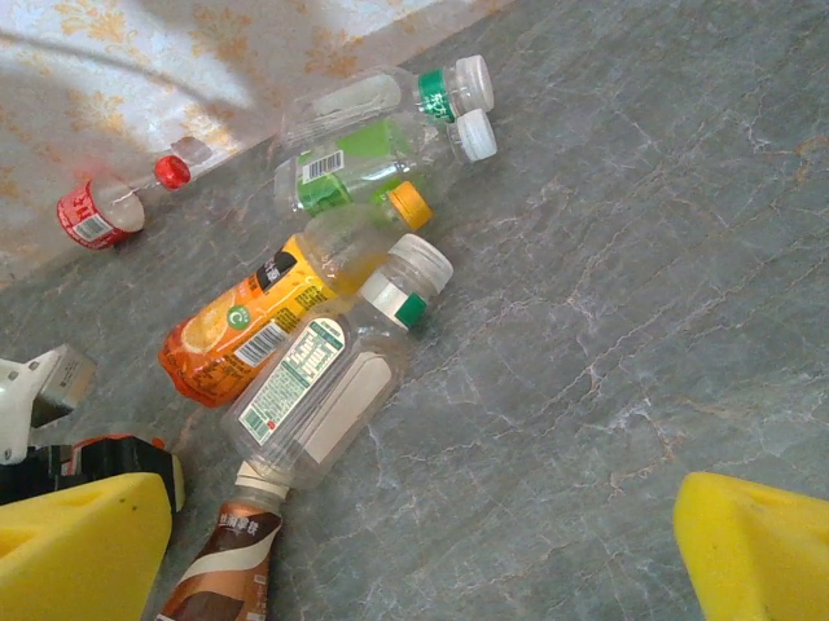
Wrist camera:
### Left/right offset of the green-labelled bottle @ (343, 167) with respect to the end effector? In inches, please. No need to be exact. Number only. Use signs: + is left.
2

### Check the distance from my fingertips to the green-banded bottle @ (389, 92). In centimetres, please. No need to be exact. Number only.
34

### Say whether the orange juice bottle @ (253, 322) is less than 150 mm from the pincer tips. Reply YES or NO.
NO

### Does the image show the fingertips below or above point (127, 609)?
above

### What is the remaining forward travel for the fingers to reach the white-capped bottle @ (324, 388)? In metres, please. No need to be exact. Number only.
0.16

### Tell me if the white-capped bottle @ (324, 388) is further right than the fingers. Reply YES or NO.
NO

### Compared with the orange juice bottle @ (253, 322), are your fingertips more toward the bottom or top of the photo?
bottom

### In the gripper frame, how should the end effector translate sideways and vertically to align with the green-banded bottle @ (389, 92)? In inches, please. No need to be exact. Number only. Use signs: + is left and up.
[1, 2]

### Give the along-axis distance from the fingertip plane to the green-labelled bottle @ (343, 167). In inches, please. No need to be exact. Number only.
11

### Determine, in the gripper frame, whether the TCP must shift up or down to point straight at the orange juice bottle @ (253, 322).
down

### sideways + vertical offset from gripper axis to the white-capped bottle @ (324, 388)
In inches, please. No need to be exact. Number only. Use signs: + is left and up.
[2, -4]

